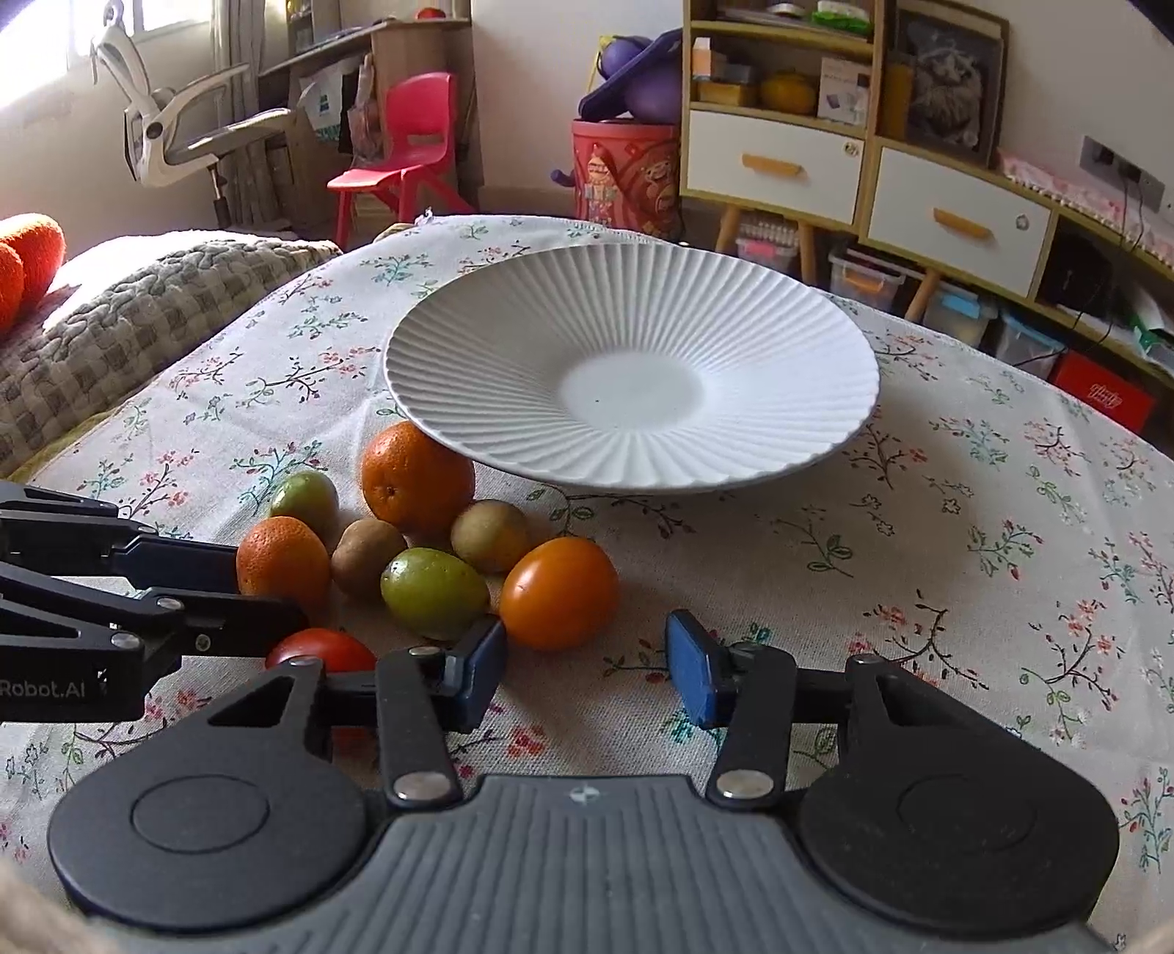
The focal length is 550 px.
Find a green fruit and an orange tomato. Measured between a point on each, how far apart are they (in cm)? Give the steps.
Green fruit: pixel (434, 591), depth ~ 13.7 cm
Orange tomato: pixel (560, 591), depth ~ 14.2 cm
Gap across the image ~ 3.3 cm
Depth gap = 14.2 - 13.7 = 0.5 cm
Distance = sqrt(gap across the image**2 + depth gap**2) = sqrt(3.3**2 + 0.5**2) = 3.3 cm
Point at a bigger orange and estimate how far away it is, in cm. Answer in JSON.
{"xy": [417, 478], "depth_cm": 17.2}
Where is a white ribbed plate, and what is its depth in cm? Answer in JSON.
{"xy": [793, 353], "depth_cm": 23.2}
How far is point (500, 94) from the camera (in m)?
1.298
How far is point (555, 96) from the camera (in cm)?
123.4
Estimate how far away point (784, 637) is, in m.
0.159
